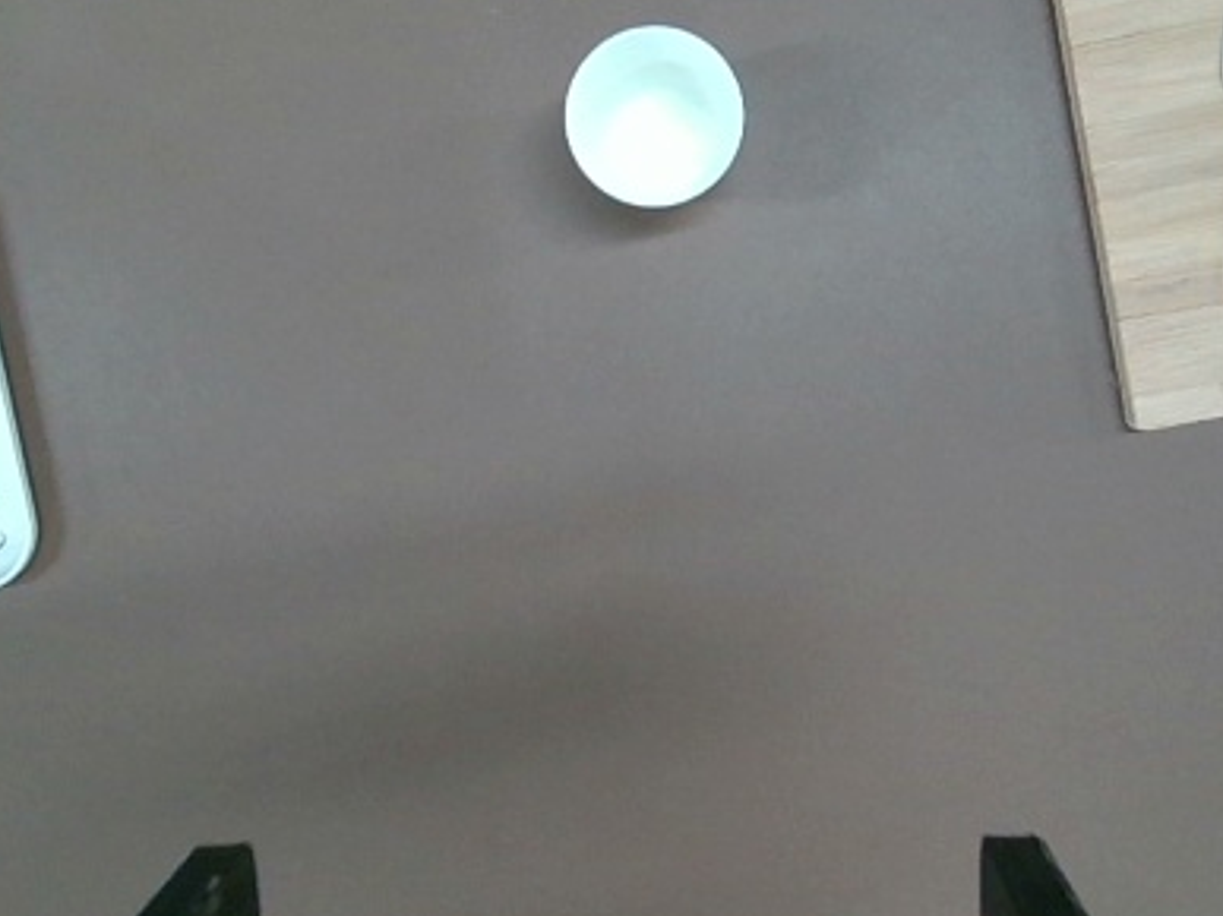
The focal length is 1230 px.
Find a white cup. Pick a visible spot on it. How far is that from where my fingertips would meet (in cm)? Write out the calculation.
Where the fingertips would meet: at (619, 857), depth: about 16.4 cm
White cup: at (652, 105), depth: about 54.7 cm
Ahead = object depth - fingertip depth = 54.7 - 16.4 = 38.3 cm
Right of the fingertips: about -1.0 cm
Down from the fingertips: about -19.7 cm
Total distance = sqrt(ahead^2 + right^2 + down^2) = sqrt(38.3^2 + (-1.0)^2 + (-19.7)^2) = 43.1 cm
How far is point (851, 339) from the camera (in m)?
0.606
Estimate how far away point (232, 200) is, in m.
0.615
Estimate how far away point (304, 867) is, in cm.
64.1
